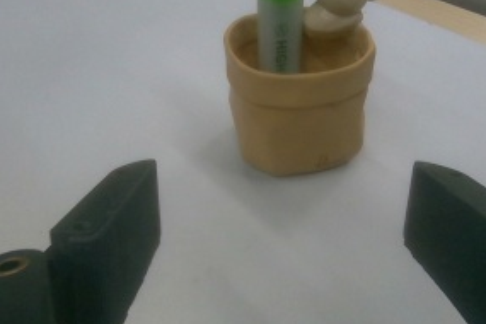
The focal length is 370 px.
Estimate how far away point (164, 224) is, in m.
0.209
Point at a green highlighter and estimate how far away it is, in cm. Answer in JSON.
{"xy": [282, 11], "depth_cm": 18.8}
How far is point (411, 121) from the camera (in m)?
0.263
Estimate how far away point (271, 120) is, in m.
0.193
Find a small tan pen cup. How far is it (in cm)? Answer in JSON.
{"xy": [300, 106], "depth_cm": 18.1}
